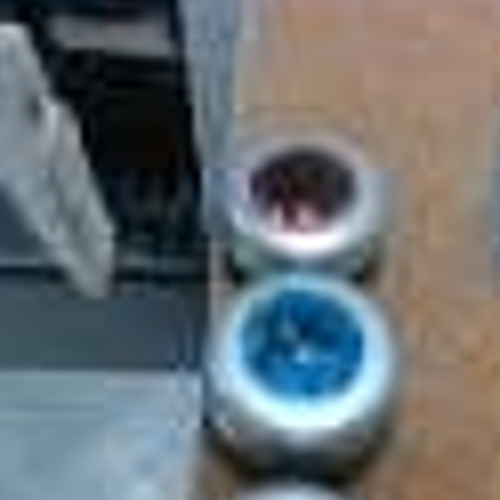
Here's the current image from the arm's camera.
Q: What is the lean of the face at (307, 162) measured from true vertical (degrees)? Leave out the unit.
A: 88
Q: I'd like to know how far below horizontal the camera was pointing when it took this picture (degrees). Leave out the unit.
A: 50
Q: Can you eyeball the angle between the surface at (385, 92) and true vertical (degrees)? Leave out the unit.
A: 90
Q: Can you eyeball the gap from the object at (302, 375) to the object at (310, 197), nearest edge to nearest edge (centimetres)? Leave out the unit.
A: 1.3
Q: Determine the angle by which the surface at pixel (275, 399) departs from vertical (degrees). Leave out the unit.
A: 78
